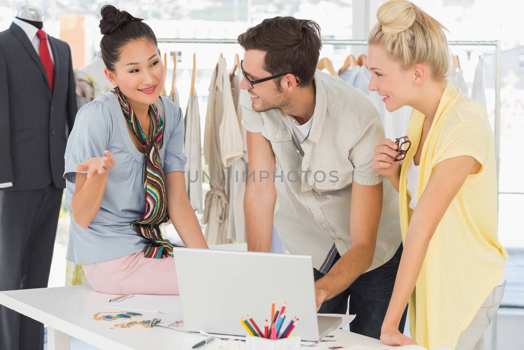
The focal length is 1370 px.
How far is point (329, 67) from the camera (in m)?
4.680
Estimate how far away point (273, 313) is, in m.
2.918
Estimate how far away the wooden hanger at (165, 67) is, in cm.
462.7
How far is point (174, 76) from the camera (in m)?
4.636
